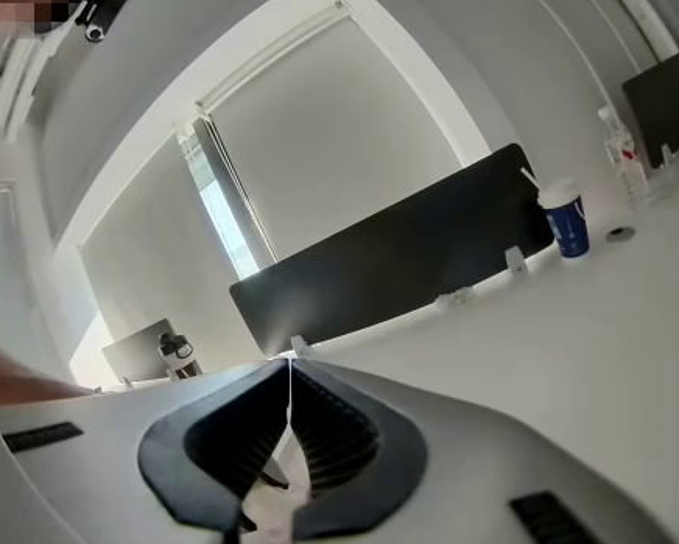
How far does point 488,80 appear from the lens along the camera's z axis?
451mm

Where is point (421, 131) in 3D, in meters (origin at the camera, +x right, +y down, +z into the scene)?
(0.278, -0.435, 0.670)

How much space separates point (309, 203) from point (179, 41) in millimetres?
839

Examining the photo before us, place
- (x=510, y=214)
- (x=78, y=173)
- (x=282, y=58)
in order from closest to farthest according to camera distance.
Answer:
(x=510, y=214) < (x=282, y=58) < (x=78, y=173)

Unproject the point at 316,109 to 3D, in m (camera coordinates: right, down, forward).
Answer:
(-0.059, -0.552, 0.689)

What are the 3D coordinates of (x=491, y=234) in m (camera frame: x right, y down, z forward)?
(0.329, -0.071, 0.476)

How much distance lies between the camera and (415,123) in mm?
666

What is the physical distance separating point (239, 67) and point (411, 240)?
0.898m

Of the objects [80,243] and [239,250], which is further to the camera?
[80,243]

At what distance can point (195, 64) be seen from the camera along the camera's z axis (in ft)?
1.718

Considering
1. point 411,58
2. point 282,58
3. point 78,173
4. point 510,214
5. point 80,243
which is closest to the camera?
point 510,214

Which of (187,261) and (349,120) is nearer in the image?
(349,120)

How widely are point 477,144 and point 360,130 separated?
0.360 m

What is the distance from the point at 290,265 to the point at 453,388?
16.45 inches

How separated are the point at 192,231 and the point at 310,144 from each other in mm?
589

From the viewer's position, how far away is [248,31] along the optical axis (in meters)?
0.514

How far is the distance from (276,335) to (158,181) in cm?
87.3

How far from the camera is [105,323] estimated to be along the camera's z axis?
1.105 metres

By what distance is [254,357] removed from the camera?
901 mm

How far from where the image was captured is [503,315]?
402 millimetres

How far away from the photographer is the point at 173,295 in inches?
36.06

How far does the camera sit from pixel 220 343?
921mm
